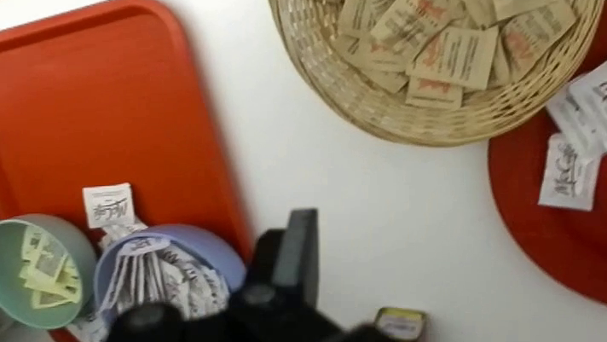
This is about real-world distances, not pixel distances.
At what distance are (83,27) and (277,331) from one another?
0.543 m

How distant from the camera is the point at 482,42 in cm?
41.2

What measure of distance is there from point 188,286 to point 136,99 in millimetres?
180

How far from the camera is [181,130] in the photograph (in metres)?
0.593

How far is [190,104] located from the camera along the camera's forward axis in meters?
0.576

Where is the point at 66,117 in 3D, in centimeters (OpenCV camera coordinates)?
(-22.7, -5.2, 63.7)

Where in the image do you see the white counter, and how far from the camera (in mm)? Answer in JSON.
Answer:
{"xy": [368, 198], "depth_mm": 553}

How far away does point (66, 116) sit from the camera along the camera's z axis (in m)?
0.636

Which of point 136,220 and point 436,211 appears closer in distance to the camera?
point 436,211

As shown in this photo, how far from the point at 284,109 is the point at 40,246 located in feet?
0.992

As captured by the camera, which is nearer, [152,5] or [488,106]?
[488,106]

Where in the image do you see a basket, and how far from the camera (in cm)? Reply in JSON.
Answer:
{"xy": [372, 108], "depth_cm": 44.3}

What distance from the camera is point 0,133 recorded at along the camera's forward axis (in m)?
0.674

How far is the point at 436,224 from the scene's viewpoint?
54.0cm

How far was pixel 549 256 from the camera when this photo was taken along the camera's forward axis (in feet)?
1.587

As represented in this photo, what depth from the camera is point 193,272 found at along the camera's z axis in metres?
0.552

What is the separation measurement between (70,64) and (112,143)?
0.269ft

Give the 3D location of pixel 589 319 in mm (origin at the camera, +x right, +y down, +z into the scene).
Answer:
(249, 129, 522)

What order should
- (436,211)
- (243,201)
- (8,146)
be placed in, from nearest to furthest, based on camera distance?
(436,211) → (243,201) → (8,146)
